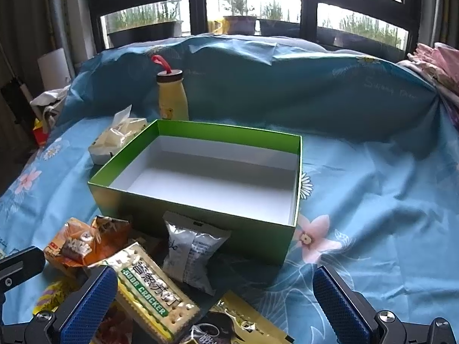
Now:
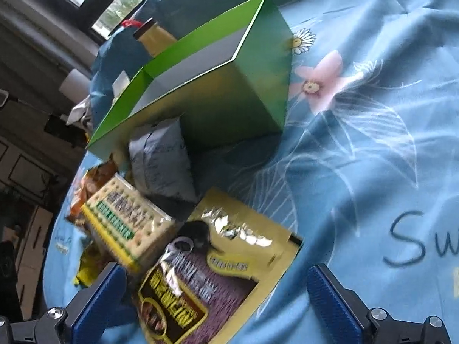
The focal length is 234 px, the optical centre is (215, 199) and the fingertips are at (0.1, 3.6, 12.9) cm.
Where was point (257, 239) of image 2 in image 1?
[265, 335]
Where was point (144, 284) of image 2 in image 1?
out of view
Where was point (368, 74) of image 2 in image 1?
[344, 247]
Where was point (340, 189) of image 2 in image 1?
[315, 316]
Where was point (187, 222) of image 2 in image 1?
[211, 312]
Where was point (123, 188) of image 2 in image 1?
[148, 262]
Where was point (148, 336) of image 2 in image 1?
out of view
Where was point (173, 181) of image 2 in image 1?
[200, 277]
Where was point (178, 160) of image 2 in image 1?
[207, 261]
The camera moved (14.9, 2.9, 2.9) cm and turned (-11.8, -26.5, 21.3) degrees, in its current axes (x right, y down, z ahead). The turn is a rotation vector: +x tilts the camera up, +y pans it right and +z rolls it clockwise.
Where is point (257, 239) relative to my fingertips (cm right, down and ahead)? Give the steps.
In image 1: (265, 335)
Lens distortion: too large to triangulate
Depth by eye ≈ 14.0 cm
Right of the camera = (x − centre x) × depth / focal length = (257 − 215) × 14.0 / 234 = 2.5 cm
Down from the camera = (y − centre y) × depth / focal length = (239 − 199) × 14.0 / 234 = 2.4 cm
Offset = (right, down, depth) − fingertips = (2.5, 2.4, 14.0) − (0.1, 3.6, 12.9) = (2.4, -1.2, 1.1) cm
Between the fingers? maybe
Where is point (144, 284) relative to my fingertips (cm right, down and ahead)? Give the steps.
In image 1: out of view, so can't triangulate
Depth by eye ≈ 16.4 cm
Right of the camera ≈ -5.4 cm
Down from the camera ≈ 6.5 cm
Offset = (right, down, depth) − fingertips = (-5.4, 6.5, 16.4) − (0.1, 3.6, 12.9) = (-5.5, 2.9, 3.5) cm
Between the fingers? no
